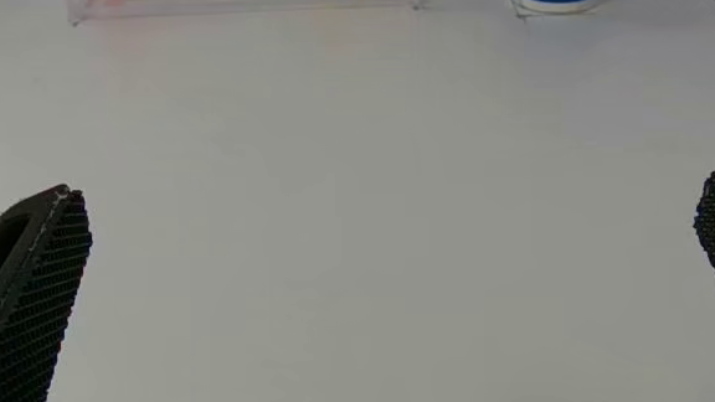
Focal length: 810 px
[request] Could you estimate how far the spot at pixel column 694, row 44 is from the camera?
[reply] Around 49.5 centimetres
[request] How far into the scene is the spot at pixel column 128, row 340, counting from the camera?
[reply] Around 29.9 centimetres
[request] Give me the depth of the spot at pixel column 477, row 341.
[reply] Around 29.5 centimetres
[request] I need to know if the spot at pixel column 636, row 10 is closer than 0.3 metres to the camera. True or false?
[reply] False
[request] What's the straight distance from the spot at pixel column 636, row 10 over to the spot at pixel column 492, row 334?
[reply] Around 32.4 centimetres
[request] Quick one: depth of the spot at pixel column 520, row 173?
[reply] Around 38.5 centimetres
